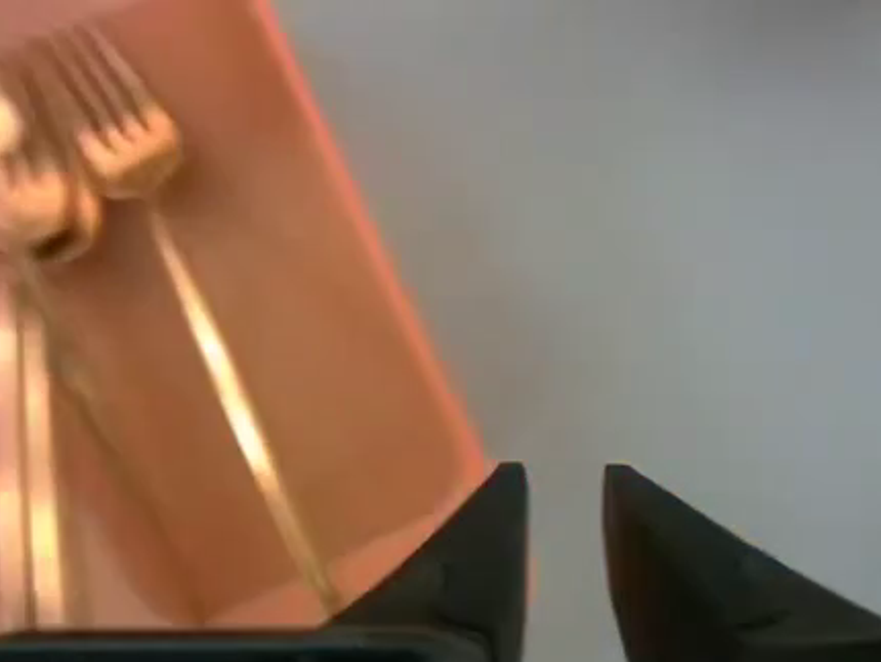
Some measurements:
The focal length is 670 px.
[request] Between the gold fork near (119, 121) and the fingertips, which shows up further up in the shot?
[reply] The gold fork near (119, 121).
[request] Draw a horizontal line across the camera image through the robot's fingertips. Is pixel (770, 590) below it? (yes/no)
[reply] Yes.
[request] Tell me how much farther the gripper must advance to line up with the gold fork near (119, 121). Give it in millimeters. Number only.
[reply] 79
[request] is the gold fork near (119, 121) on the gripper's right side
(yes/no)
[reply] No.
